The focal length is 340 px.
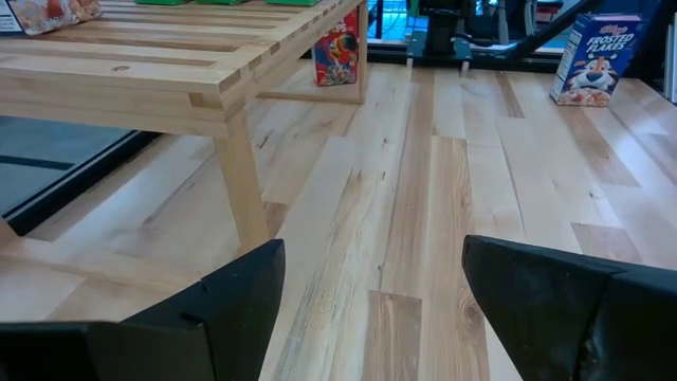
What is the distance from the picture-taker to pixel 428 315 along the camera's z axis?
251 mm

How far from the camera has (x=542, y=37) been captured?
2.148 ft

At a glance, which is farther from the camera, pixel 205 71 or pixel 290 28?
pixel 290 28

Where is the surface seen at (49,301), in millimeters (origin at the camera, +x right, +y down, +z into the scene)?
(-230, 84, 267)

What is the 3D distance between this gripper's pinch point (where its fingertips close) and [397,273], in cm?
18.3

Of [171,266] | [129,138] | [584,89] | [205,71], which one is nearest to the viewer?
[205,71]

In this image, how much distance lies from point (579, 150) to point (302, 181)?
35.3 centimetres

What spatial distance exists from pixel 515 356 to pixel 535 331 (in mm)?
13

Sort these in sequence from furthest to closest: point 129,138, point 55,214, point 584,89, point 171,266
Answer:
point 584,89, point 129,138, point 55,214, point 171,266

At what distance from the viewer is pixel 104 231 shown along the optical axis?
1.073 ft

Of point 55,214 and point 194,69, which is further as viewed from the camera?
point 55,214

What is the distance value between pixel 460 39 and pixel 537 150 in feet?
1.14

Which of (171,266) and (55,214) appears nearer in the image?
(171,266)

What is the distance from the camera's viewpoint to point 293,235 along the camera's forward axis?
31.9 centimetres

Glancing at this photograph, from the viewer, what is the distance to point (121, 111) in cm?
16.7

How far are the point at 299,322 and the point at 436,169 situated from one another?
0.791ft

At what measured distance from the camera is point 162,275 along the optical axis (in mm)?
284

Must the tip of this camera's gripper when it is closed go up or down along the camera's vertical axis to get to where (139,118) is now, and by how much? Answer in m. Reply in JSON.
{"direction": "up", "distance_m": 0.056}

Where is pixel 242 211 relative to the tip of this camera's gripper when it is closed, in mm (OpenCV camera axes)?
(-67, -9, 87)

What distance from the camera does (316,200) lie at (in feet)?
1.18

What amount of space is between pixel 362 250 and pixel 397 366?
0.10 meters

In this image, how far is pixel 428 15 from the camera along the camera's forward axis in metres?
0.65

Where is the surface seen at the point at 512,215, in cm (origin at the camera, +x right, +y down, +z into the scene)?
(16.9, 2.1, 33.7)

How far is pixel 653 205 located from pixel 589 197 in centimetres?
5.8

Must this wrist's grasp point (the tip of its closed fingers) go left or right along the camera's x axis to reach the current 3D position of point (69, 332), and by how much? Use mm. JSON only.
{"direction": "left", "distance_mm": 39}

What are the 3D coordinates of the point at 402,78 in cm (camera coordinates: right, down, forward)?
(11.5, -21.7, 64.4)

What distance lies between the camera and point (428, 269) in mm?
286
